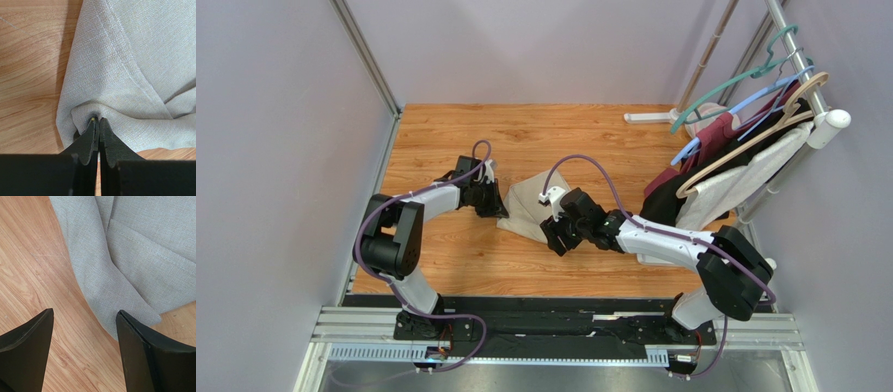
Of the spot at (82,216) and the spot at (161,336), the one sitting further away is the spot at (82,216).
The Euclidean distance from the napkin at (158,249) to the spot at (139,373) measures 13.8 cm.
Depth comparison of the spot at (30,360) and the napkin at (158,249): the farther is the napkin at (158,249).
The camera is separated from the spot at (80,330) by 21.0 cm.
